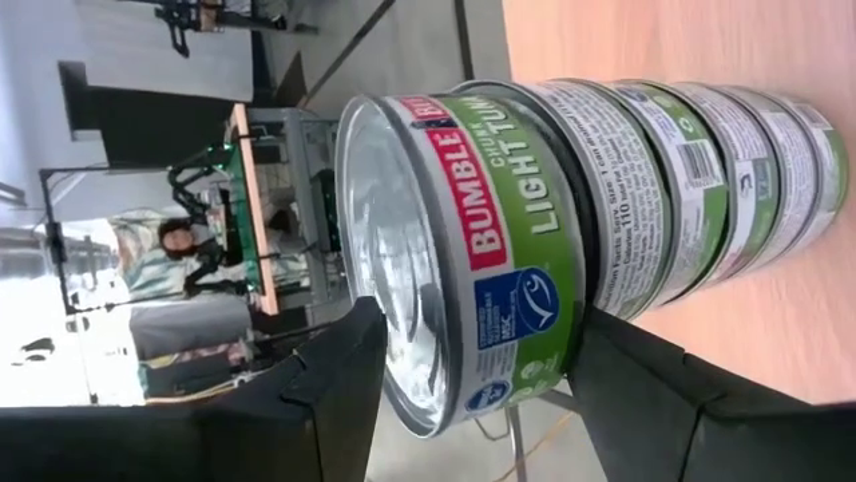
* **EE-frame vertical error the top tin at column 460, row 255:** 2.5 centimetres up
